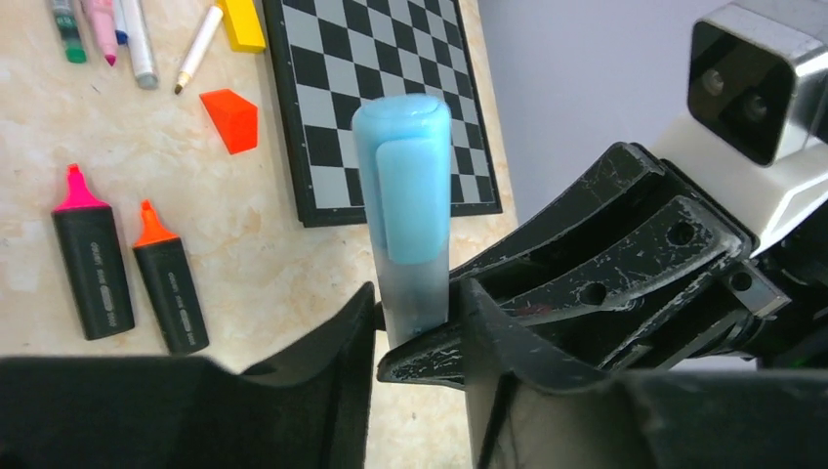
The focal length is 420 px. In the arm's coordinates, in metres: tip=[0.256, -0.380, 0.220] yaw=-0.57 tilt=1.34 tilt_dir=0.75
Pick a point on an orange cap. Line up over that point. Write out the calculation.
Orange cap: pixel (156, 234)
Going straight down, the gripper lands at: (199, 334)
Error right in the picture ≈ -0.038 m
Error up in the picture ≈ 0.056 m
Picture right, in the arm's axes = (cos(yaw), sin(yaw)) = (cos(-0.57), sin(-0.57)) = (0.842, -0.540)
Picture up, in the arm's axes = (-sin(yaw), cos(yaw)) = (0.540, 0.842)
Move = error right · picture right + error up · picture up = -0.038 · (0.842, -0.540) + 0.056 · (0.540, 0.842) = (-0.002, 0.068) m
New position = tip + move = (0.256, -0.380) + (-0.002, 0.068) = (0.254, -0.312) m
Distance to move = √((-0.002)² + 0.068²) = 0.068 m
Already lined up (within 0.02 m)? 0.068 ≥ 0.02, so no
